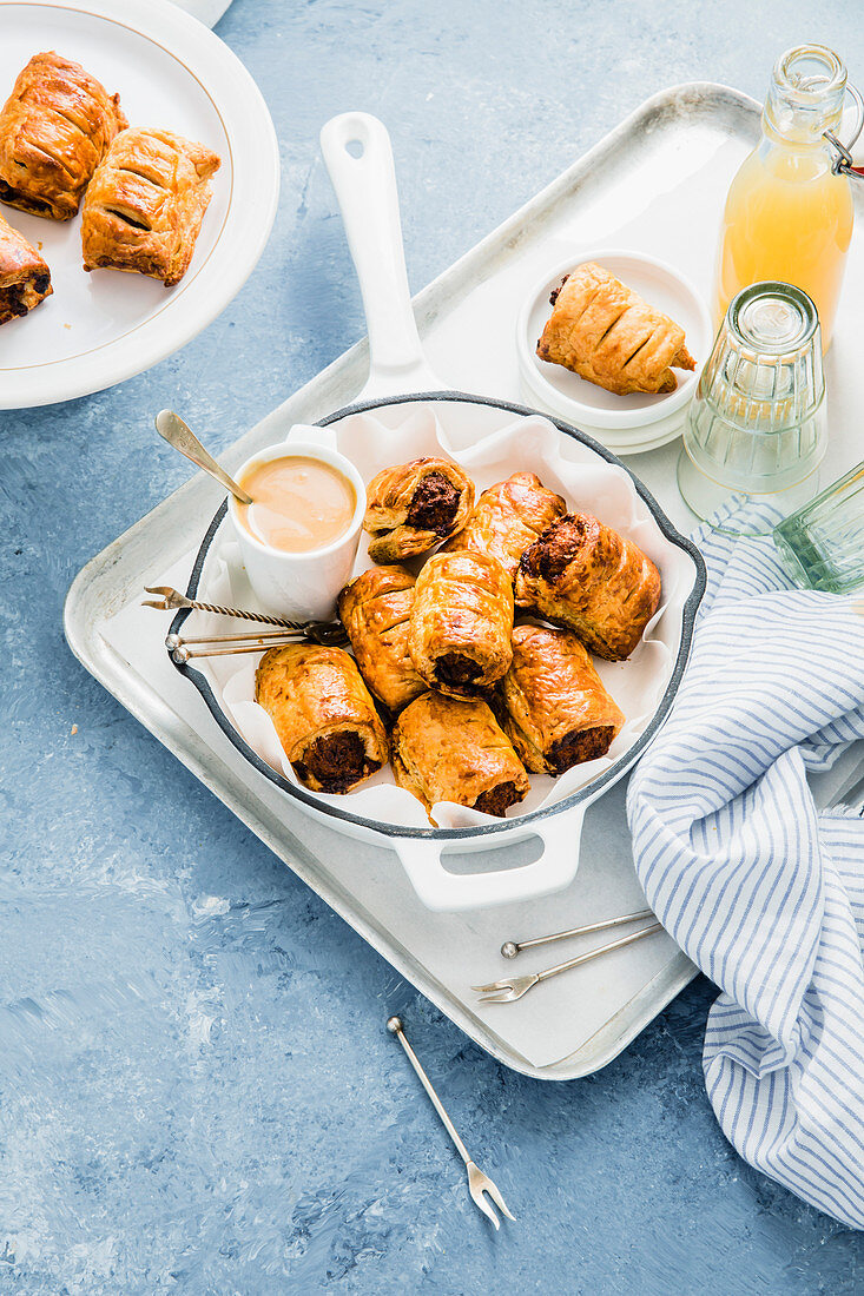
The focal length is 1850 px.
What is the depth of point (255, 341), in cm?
100.5
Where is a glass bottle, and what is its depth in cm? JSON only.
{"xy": [790, 191], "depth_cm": 88.3}
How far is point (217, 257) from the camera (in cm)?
90.6
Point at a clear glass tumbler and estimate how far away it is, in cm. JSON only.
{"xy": [757, 411], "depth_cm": 88.9}
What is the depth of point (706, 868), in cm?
83.4
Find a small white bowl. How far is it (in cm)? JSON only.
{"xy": [592, 399], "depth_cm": 94.8}
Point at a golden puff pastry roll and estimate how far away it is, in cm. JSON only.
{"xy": [146, 205], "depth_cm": 89.2}
